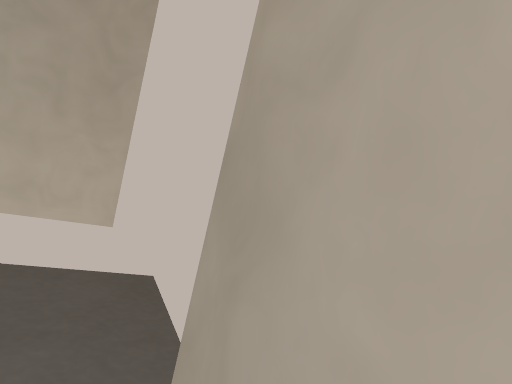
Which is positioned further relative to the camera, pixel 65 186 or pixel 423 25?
pixel 65 186

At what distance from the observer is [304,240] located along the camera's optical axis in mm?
711

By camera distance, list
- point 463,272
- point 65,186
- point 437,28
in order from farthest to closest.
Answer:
point 65,186 → point 437,28 → point 463,272

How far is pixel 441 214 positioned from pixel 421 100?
157 mm

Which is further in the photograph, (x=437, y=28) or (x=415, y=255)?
(x=437, y=28)

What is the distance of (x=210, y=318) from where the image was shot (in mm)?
1052

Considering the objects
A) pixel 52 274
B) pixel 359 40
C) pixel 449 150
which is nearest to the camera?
pixel 449 150

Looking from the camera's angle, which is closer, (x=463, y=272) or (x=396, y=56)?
(x=463, y=272)

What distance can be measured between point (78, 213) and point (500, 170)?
3637 mm

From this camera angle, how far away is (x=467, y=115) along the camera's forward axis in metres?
0.453

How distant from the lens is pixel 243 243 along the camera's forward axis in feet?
3.102

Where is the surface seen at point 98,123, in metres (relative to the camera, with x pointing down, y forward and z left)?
(-0.599, 3.464, 1.378)

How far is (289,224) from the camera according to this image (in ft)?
2.520

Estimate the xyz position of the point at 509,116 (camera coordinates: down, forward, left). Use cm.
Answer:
(-7.8, 40.8, -26.1)

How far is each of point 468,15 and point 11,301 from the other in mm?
2203

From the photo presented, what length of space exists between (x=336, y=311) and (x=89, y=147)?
131.06 inches

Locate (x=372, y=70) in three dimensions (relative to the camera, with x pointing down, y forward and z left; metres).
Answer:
(-0.191, 0.621, -0.183)

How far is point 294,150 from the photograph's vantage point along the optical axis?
2.627 ft

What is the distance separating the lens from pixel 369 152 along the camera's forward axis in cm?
59.4

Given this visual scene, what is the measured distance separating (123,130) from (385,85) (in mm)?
3297

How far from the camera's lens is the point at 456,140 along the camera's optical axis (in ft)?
1.511

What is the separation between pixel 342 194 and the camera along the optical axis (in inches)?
25.01

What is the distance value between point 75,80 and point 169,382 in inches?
106.06
